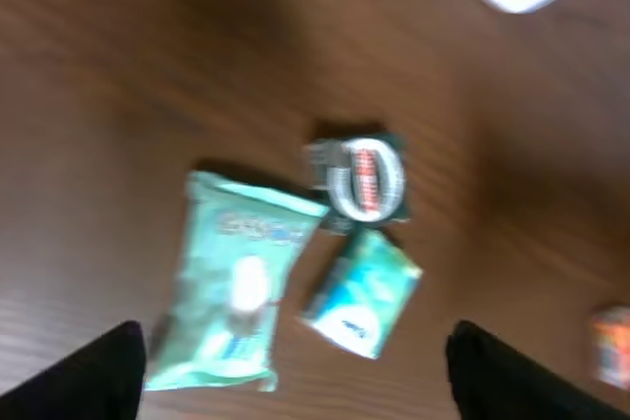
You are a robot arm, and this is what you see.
> The gripper needs to line up with the snack bag at (359, 302); what side-to-side move does that take, in m? Format: JSON Positive means right.
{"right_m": 0.044}
> Does the direction the gripper faces take it within 0.024 metres of the pale green packet at (251, 223)? Format: JSON
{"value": false}
> Is the snack bag at (359, 302) still farther away than 0.06 metres along the line the tool tip is pointing? Format: JSON
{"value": true}
> How much further along its pointing direction must the tool tip go to reach the level of the pale green packet at (251, 223), in m? Format: JSON
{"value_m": 0.123}
